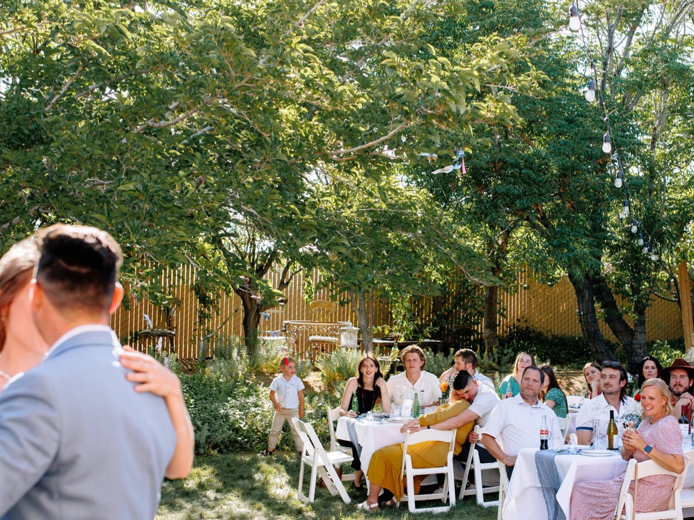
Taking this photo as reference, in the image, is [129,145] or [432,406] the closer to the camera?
[129,145]

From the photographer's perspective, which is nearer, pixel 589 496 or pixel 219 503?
pixel 589 496

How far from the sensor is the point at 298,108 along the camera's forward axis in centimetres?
713

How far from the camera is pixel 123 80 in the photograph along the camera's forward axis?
6.67 meters

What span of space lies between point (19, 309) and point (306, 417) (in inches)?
380

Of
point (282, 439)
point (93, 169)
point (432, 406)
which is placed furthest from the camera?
point (282, 439)

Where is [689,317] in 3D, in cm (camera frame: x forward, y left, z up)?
(1798, -680, -114)

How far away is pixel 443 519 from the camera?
720cm

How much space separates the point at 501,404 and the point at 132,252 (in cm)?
328

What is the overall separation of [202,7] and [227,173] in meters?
2.10

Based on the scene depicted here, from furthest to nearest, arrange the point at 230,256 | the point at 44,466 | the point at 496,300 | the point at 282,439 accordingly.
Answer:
the point at 496,300
the point at 282,439
the point at 230,256
the point at 44,466

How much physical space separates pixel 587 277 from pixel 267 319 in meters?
6.62

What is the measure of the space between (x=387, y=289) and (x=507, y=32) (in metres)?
6.53

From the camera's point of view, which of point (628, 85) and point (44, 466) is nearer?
point (44, 466)

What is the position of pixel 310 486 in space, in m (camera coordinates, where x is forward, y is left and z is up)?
(8.06, 0.33, -2.06)

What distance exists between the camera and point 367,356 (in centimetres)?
913

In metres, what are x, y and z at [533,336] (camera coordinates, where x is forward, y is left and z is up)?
(19.56, -4.06, -1.68)

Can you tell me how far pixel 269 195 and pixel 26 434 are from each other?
4.77 metres

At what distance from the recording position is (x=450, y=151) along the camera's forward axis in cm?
720

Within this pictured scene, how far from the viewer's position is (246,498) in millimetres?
8149

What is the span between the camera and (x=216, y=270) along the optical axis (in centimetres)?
605

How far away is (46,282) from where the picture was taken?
5.42 ft

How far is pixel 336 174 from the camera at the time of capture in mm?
8259
